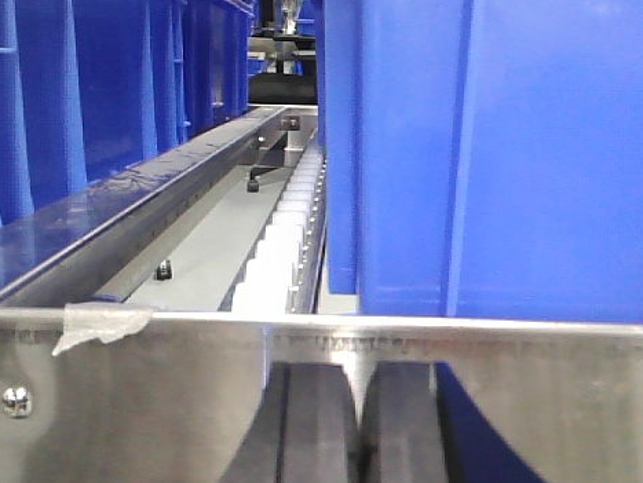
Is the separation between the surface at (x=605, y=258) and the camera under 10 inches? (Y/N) Y
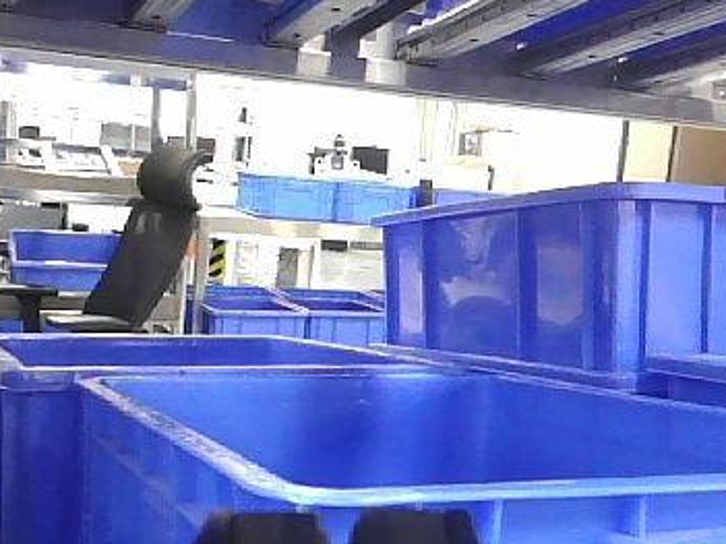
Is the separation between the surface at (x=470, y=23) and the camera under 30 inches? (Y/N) N
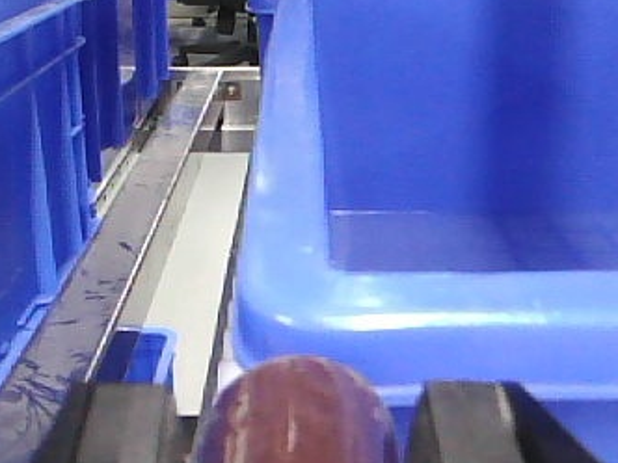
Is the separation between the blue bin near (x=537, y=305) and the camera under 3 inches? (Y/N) N
